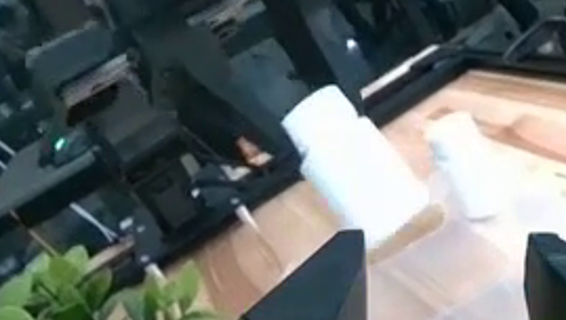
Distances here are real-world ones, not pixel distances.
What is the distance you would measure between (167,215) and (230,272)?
0.12 m

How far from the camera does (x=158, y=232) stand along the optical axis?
0.77 meters

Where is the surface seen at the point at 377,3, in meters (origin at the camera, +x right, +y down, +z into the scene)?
(0.422, -0.692, 2.939)

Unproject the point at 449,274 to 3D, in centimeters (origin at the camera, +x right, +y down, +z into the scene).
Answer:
(11.2, 7.7, 44.4)

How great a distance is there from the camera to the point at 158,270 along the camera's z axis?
71.8cm

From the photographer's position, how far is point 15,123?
3663 millimetres

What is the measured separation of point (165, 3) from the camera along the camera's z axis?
1.006 ft

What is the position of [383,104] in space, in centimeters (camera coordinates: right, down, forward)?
(12.4, -6.8, 81.0)

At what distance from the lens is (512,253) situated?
1.397 feet

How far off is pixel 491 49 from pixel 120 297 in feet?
1.69

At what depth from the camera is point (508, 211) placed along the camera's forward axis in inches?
18.52

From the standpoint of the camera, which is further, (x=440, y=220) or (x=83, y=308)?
(x=440, y=220)

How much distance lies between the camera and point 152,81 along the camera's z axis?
308 mm

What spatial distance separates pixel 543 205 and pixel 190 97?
26.6 centimetres

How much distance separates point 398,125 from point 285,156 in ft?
1.52

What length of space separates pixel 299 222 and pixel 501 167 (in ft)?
0.70

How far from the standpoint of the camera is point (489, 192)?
47.6 cm

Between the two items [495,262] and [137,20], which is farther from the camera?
[495,262]

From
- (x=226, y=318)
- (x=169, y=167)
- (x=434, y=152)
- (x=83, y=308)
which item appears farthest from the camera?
(x=169, y=167)

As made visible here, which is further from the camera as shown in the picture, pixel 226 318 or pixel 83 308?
pixel 226 318

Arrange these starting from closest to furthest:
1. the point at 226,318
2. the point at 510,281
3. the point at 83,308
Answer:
the point at 83,308
the point at 510,281
the point at 226,318

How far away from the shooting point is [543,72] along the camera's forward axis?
0.65m

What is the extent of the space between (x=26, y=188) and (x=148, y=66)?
1052 millimetres
